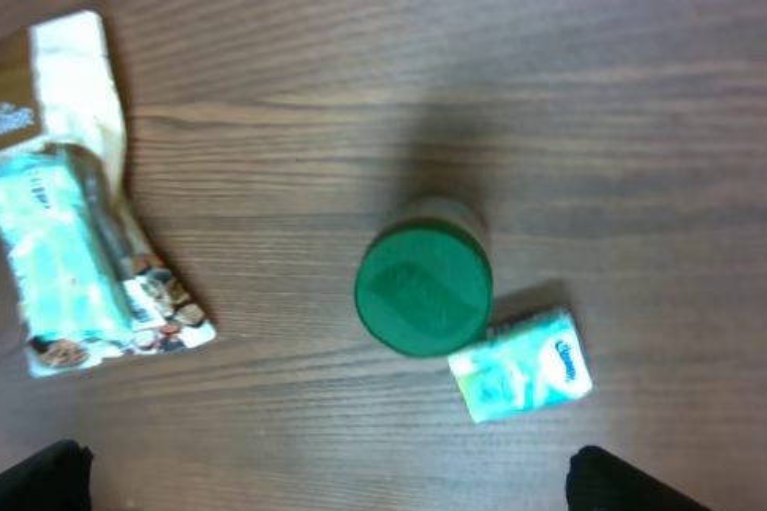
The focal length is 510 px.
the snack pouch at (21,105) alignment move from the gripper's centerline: 20 centimeters left, then 4 centimeters up
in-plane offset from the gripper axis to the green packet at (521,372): 10 centimeters right, then 10 centimeters down
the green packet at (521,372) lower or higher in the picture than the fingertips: higher
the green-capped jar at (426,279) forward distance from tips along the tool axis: 15 centimeters
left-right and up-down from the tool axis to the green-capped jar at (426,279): 4 centimeters right, then 3 centimeters down
